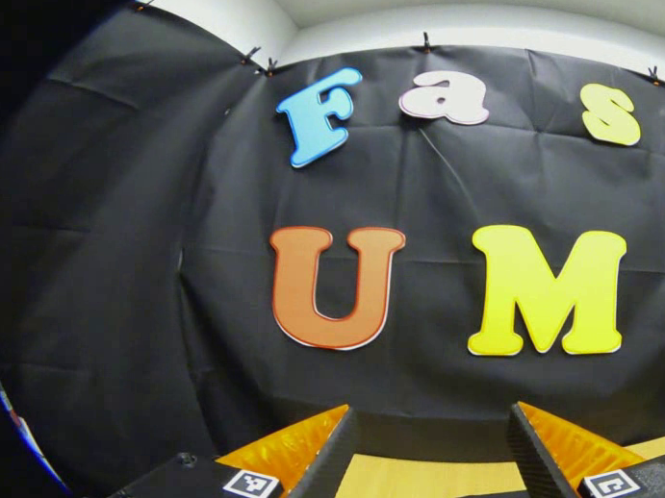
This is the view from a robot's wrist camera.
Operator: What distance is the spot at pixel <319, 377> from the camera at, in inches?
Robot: The depth is 25.2 in.
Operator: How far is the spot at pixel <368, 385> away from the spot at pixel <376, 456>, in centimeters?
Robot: Looks like 22.6 cm.
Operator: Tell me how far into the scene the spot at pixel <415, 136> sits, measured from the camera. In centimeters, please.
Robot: The depth is 68.8 cm.
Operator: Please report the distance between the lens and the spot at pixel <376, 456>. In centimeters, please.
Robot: Approximately 57.7 cm.
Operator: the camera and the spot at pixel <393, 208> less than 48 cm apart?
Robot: no
